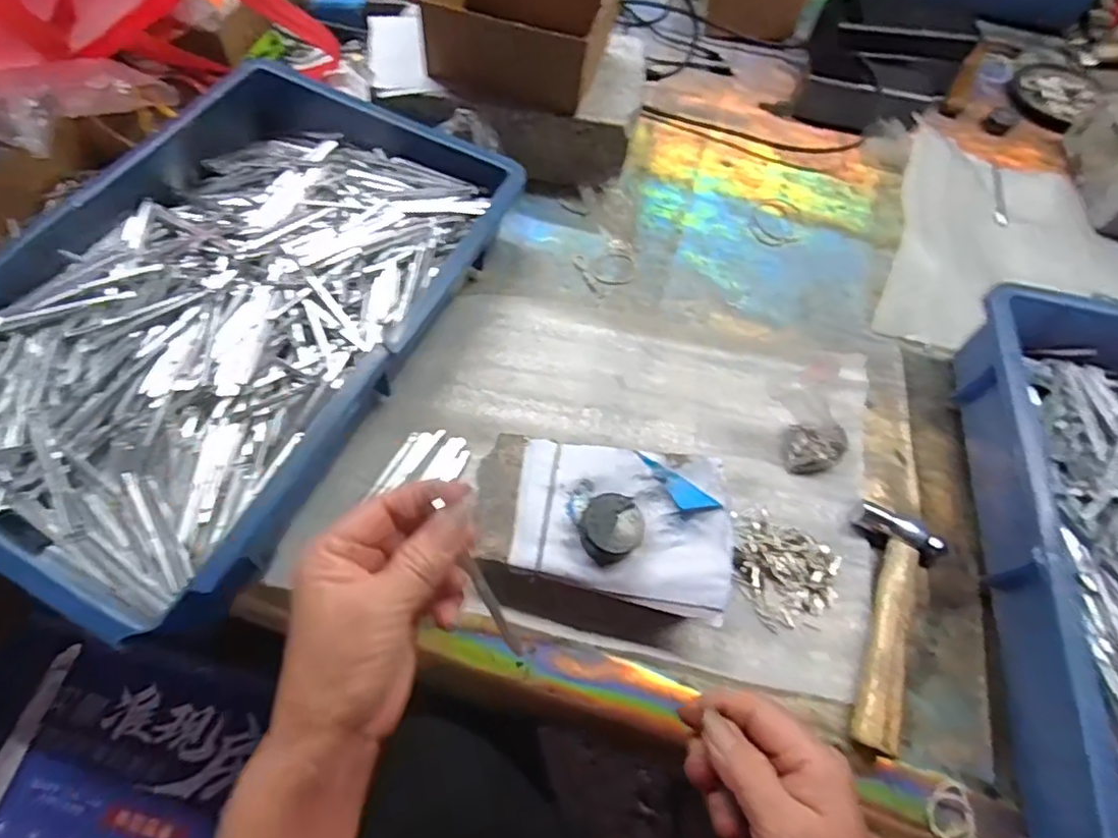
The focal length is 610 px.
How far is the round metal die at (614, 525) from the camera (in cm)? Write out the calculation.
Endpoints: (609, 492), (609, 566)
Physical span ≈ 4.6 cm
Span in the image = 566 - 492 = 74 px
Distance from the camera = focal length × physical span / span in the image = 610 × 4.6 / 74 = 37.9 cm
